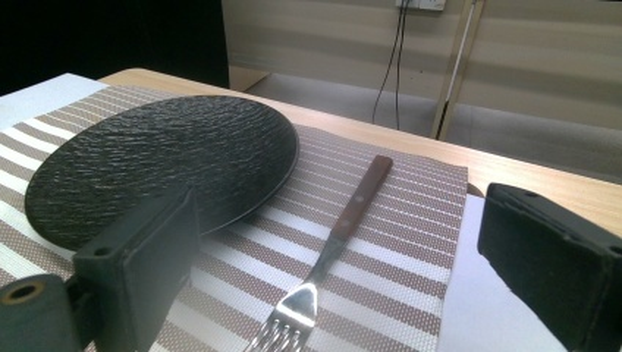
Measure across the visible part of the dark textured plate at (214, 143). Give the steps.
Physical size ≈ 19.9 cm
Edge pixels: (29, 185), (296, 152)
Apparent size = √((296 − 29)² + (185 − 152)²) = 269 px
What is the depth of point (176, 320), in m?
0.174
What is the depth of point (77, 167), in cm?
26.2
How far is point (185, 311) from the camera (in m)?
0.178
